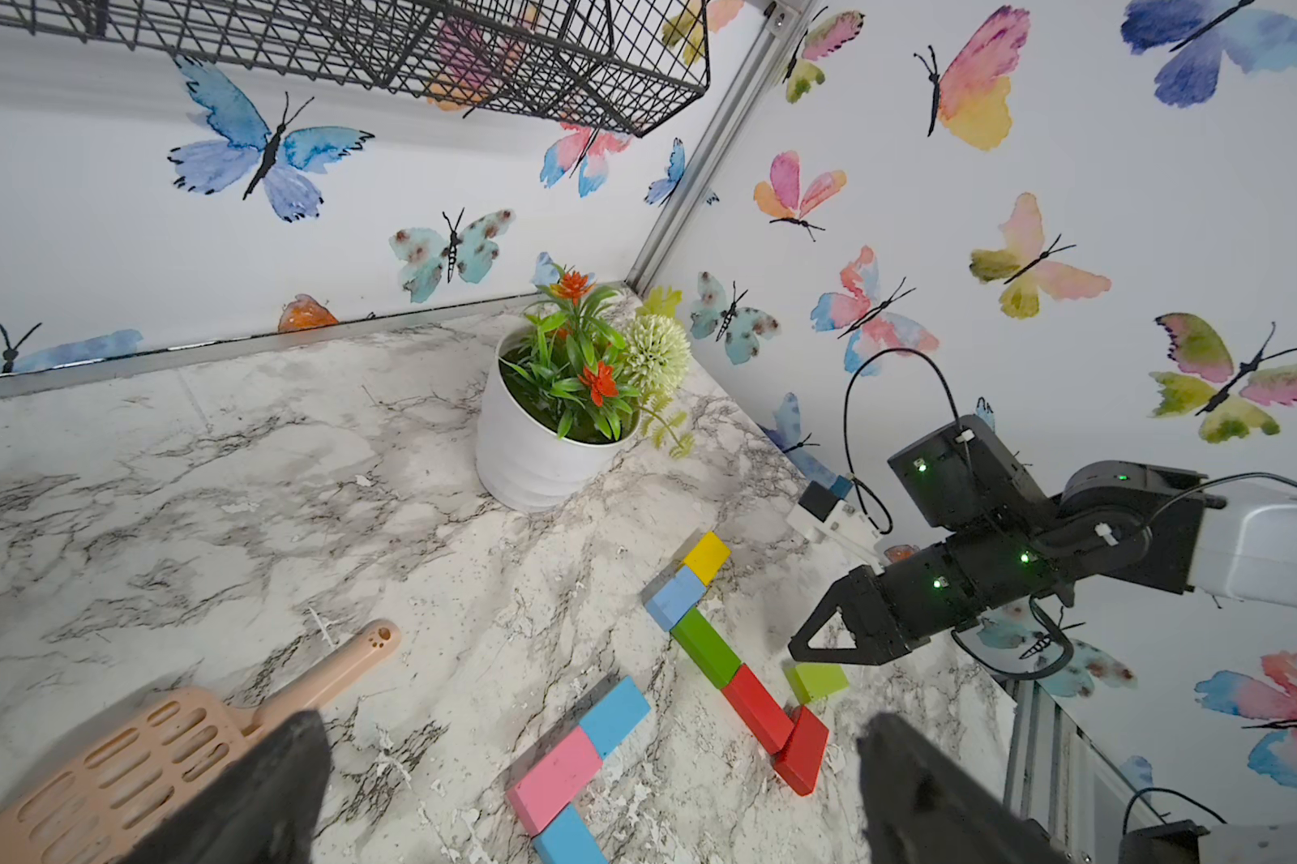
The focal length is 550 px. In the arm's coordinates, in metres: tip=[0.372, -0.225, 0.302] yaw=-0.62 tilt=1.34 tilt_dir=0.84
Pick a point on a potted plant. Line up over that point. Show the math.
Potted plant: at (580, 379)
Where the gripper would land: below the image
Error right in the image ~ 0.052 m
Error up in the image ~ 0.272 m
Image right, in the arm's axes = (cos(yaw), sin(yaw)) = (cos(-0.62), sin(-0.62)) = (0.814, -0.581)
Image up, in the arm's axes = (-sin(yaw), cos(yaw)) = (0.581, 0.814)
Move = error right * image right + error up * image up = 0.052 * (0.814, -0.581) + 0.272 * (0.581, 0.814) = (0.200, 0.191) m
New position = tip + move = (0.372, -0.225) + (0.200, 0.191) = (0.572, -0.034) m
Length of the move = sqrt(0.200**2 + 0.191**2) = 0.277 m
Lined up before the move (within 0.02 m)? 0.277 >= 0.02, so no
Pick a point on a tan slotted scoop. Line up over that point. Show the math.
Tan slotted scoop: at (137, 774)
Where the gripper would land: below the image
Error right in the image ~ -0.116 m
Error up in the image ~ 0.052 m
Image right, in the arm's axes = (cos(yaw), sin(yaw)) = (cos(-0.62), sin(-0.62)) = (0.814, -0.581)
Image up, in the arm's axes = (-sin(yaw), cos(yaw)) = (0.581, 0.814)
Move = error right * image right + error up * image up = -0.116 * (0.814, -0.581) + 0.052 * (0.581, 0.814) = (-0.064, 0.110) m
New position = tip + move = (0.372, -0.225) + (-0.064, 0.110) = (0.308, -0.115) m
Length of the move = sqrt((-0.064)**2 + 0.110**2) = 0.127 m
Lined up before the move (within 0.02 m)? 0.127 >= 0.02, so no
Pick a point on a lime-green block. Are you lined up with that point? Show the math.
Lime-green block: at (693, 632)
Where the gripper would land: below the image
Error right in the image ~ 0.224 m
Error up in the image ~ 0.202 m
Image right, in the arm's axes = (cos(yaw), sin(yaw)) = (cos(-0.62), sin(-0.62)) = (0.814, -0.581)
Image up, in the arm's axes = (-sin(yaw), cos(yaw)) = (0.581, 0.814)
Move = error right * image right + error up * image up = 0.224 * (0.814, -0.581) + 0.202 * (0.581, 0.814) = (0.300, 0.034) m
New position = tip + move = (0.372, -0.225) + (0.300, 0.034) = (0.672, -0.191) m
Length of the move = sqrt(0.300**2 + 0.034**2) = 0.302 m
Lined up (within 0.02 m)? 0.302 >= 0.02, so no
